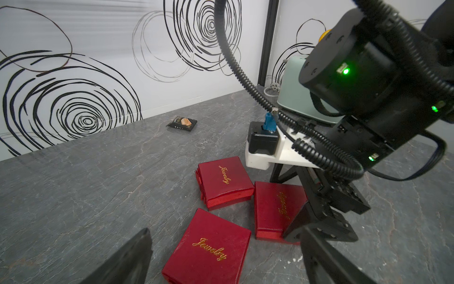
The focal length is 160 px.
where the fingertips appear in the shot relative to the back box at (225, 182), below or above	Below.
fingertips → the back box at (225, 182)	187mm.
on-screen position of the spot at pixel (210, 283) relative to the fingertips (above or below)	Below.
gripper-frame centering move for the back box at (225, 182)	Left 1mm, then down 97mm.
